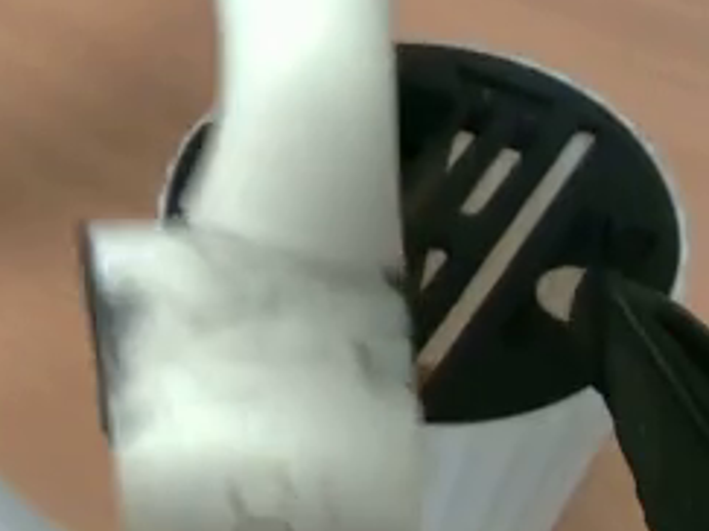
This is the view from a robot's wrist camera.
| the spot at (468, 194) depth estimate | 29cm |
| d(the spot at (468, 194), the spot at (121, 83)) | 39cm |
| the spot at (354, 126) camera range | 13cm |
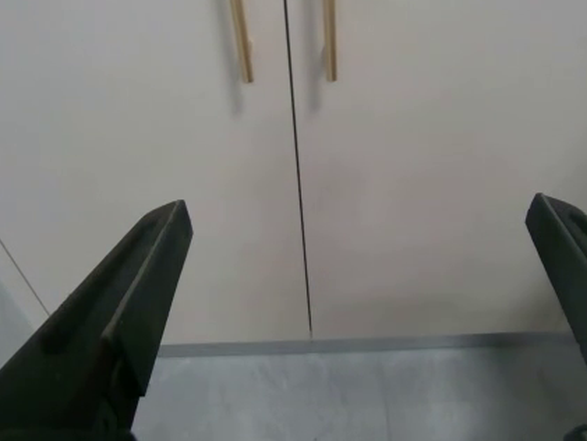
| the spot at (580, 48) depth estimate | 44cm |
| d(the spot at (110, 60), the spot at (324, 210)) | 29cm |
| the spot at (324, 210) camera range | 59cm |
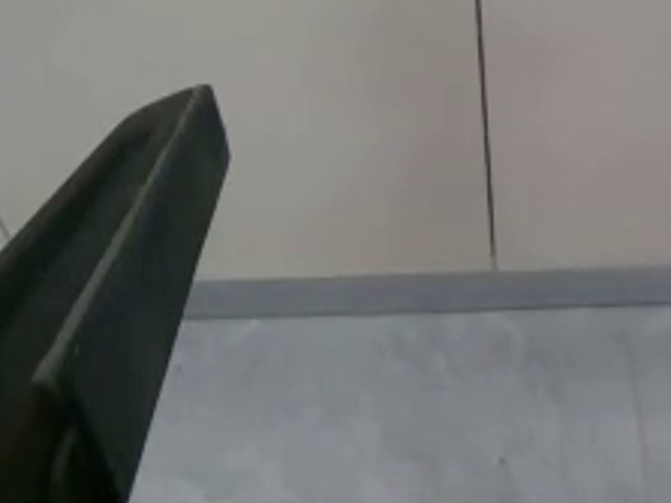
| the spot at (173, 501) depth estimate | 89cm |
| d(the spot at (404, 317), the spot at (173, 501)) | 27cm |
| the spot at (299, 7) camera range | 69cm |
